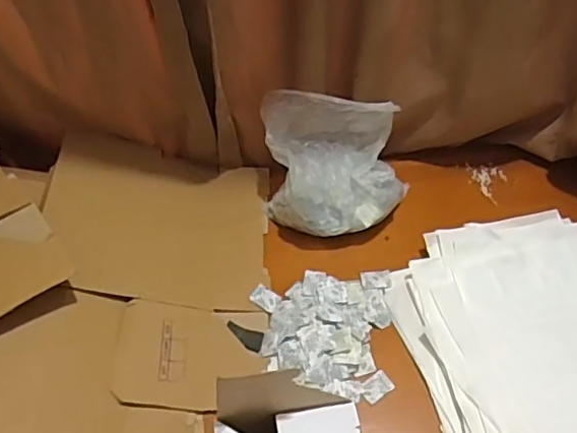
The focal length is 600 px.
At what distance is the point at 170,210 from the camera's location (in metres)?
0.892

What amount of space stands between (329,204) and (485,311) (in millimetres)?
262

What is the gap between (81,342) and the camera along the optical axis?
724mm

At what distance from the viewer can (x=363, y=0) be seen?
742 mm

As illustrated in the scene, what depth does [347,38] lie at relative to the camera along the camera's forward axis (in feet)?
2.599

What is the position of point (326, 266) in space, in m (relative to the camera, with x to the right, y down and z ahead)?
(0.056, 0.073, 0.868)

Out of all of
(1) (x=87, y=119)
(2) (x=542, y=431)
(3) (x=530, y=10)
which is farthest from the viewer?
(1) (x=87, y=119)

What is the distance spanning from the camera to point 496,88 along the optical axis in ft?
2.765

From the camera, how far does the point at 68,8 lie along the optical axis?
709 mm

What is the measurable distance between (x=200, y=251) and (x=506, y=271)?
432 mm

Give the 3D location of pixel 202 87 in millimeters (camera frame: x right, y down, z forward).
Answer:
(-112, -168, 789)

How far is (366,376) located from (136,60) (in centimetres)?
50.2

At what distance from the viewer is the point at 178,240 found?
86.4 cm

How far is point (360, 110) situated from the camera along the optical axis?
86.5cm

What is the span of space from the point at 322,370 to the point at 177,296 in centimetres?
21.7

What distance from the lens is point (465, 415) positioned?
0.698 meters

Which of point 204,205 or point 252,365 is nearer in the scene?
point 252,365

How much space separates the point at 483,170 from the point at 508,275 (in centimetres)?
23.4

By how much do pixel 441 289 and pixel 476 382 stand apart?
13.1 cm

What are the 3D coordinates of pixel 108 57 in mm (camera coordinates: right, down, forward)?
(-229, -202, 774)

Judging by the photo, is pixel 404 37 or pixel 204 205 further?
pixel 204 205

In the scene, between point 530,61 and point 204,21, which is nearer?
point 204,21

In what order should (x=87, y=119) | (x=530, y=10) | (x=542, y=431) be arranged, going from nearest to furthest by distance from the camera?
(x=542, y=431) < (x=530, y=10) < (x=87, y=119)
